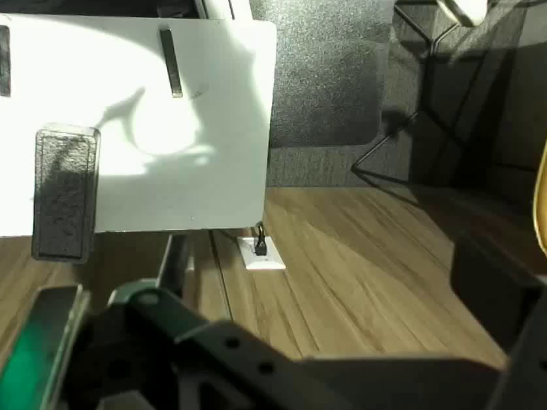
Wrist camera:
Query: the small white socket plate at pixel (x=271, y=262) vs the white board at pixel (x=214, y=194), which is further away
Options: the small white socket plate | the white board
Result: the small white socket plate
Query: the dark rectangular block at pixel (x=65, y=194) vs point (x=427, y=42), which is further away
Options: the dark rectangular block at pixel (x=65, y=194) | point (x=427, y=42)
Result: point (x=427, y=42)
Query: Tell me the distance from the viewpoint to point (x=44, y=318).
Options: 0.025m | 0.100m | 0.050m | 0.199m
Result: 0.100m
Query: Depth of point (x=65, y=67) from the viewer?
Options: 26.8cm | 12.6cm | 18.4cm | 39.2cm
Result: 39.2cm
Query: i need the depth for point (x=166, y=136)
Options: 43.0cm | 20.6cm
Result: 43.0cm
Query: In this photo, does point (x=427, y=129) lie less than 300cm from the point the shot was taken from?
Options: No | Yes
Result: Yes
